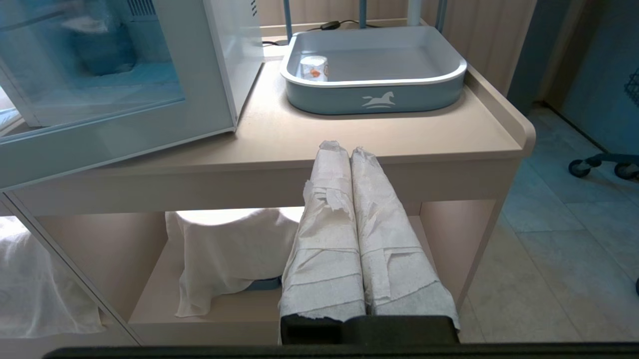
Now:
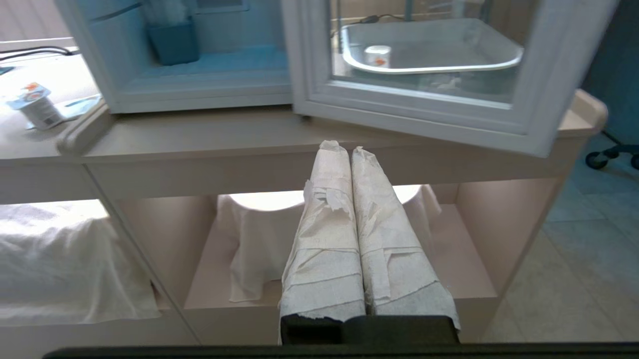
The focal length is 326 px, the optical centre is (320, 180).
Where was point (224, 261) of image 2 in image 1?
[177, 273]
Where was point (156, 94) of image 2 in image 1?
[74, 108]
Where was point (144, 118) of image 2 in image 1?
hidden
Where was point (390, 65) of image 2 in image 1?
[326, 77]
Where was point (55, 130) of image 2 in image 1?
out of view
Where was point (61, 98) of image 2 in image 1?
out of view
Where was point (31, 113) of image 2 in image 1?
out of view
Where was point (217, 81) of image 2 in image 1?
[140, 93]
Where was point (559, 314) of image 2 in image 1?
[529, 329]
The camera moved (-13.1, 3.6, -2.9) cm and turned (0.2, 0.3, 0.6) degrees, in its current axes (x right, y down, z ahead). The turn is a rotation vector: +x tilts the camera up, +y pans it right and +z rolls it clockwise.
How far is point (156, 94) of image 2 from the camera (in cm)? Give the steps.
Same point in image 1: (74, 108)
Lens distortion: small
Without the rotation = (74, 108) rotated by (-0.2, -0.3, -0.6) degrees = (71, 112)
Shift in x = 71 - 156 = -85 px
Pixels from centre = 71 - 320 = -249 px
Depth = (focal length * move right - pixels from centre * move ahead) / shift = (326 * (-13.1) - (-249) * (-2.9)) / (-85) = (-4270.6 - 722.1) / (-85) = -4992.7 / (-85) = 58.7 cm
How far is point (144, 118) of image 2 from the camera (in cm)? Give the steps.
Same point in image 1: hidden, so can't triangulate
Depth by eye ~ 60.6 cm
